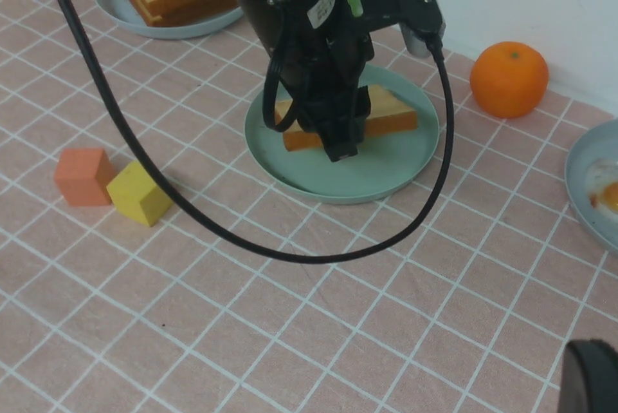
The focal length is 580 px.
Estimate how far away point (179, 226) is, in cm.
51.4
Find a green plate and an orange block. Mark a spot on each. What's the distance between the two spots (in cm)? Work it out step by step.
Green plate: pixel (352, 181), depth: about 54.8 cm
Orange block: pixel (85, 171), depth: about 49.5 cm
Offset across the image: about 22.1 cm
Depth offset = 54.8 - 49.5 = 5.3 cm
Distance = sqrt(offset across the image^2 + depth offset^2) = sqrt(22.1^2 + 5.3^2) = 22.7 cm
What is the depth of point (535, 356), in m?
0.453
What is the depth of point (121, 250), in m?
0.496
